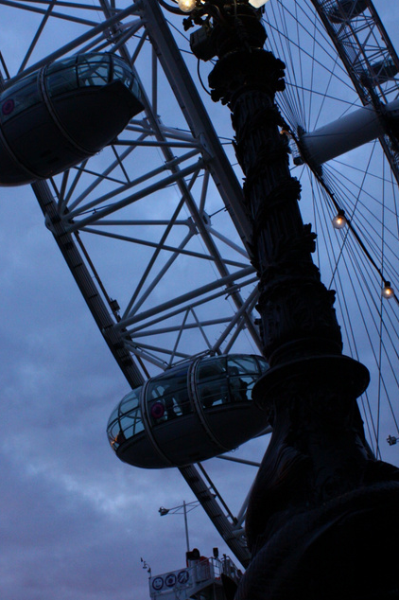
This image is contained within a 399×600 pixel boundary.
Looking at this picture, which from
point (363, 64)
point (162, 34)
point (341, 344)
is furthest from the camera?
point (363, 64)

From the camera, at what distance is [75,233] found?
16483 millimetres

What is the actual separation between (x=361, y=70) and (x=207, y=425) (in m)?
19.2

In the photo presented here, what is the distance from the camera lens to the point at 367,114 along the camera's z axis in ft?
50.8

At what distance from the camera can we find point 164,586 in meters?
27.0

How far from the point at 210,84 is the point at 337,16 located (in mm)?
27206

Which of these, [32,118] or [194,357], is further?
[194,357]

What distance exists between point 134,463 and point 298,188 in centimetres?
1227

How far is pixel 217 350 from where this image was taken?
15.0 meters

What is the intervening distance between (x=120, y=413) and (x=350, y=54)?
20913 millimetres

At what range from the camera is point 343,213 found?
11.3 m

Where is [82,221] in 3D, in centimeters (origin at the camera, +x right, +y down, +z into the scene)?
(-292, -194, 1598)

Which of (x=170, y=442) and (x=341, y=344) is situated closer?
(x=341, y=344)

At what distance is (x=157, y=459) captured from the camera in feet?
45.9

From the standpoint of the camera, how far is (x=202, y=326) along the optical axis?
16.3 m

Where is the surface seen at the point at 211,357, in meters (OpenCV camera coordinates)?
(0.24, 1.23, 13.87)

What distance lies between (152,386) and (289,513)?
458 inches

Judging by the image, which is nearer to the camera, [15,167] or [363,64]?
[15,167]

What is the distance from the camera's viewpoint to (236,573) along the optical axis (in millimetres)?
16773

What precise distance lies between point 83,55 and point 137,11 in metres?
2.50

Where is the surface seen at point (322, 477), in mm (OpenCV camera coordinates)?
(443, 639, 2358)

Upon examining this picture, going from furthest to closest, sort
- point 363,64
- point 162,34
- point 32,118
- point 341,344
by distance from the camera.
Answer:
point 363,64 > point 162,34 > point 32,118 > point 341,344

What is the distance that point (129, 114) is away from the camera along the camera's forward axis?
12657 mm
